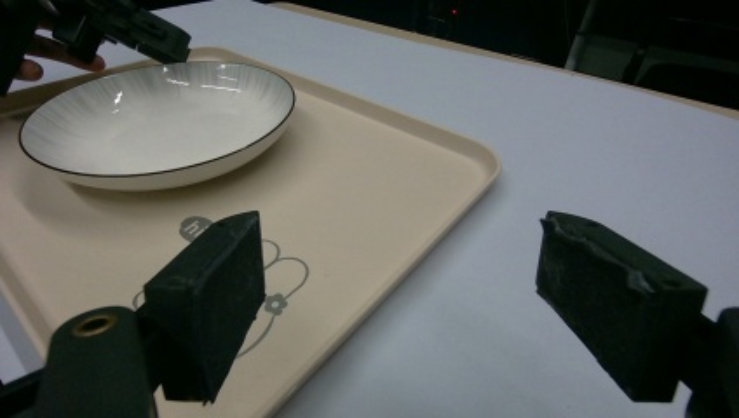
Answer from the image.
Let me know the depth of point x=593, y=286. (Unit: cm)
about 7.8 cm
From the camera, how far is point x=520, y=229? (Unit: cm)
about 22.6 cm
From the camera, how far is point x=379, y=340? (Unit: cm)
about 16.9 cm
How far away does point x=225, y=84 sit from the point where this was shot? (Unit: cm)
about 33.9 cm
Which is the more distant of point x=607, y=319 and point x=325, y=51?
point x=325, y=51
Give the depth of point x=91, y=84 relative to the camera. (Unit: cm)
about 30.5 cm
